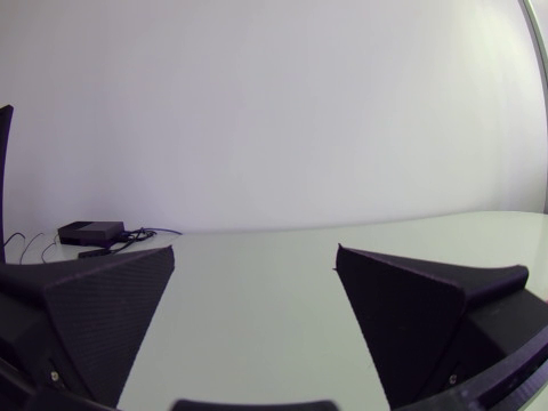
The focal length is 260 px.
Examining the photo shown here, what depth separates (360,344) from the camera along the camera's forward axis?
0.30m

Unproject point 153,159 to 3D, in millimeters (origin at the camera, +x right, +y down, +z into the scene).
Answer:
(-384, -144, 756)

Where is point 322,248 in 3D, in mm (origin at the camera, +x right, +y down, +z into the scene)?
(123, 109, 644)

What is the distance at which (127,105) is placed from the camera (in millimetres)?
706

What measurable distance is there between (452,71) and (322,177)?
2.157 feet

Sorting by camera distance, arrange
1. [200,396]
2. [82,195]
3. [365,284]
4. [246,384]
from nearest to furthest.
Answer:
[365,284] → [200,396] → [246,384] → [82,195]

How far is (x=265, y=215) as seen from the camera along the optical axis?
804 mm

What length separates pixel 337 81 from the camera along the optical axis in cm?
71.2

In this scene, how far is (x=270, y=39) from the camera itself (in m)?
0.68

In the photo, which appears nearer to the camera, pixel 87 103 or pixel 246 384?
pixel 246 384

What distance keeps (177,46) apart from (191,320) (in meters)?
0.77

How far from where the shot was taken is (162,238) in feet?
2.56

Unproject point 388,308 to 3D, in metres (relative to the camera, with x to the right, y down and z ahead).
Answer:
(0.037, 0.033, 0.072)

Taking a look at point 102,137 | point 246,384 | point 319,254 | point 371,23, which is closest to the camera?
point 246,384

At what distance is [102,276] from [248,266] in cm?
52.7

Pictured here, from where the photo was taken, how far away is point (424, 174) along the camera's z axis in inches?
30.57

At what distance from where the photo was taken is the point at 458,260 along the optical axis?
46.8 cm

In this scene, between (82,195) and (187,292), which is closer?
(187,292)

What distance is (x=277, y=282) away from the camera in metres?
0.49

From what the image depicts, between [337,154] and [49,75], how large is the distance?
1.17 metres

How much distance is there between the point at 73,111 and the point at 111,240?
51.3cm

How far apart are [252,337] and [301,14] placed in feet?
2.81

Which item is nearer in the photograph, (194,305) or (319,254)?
(194,305)
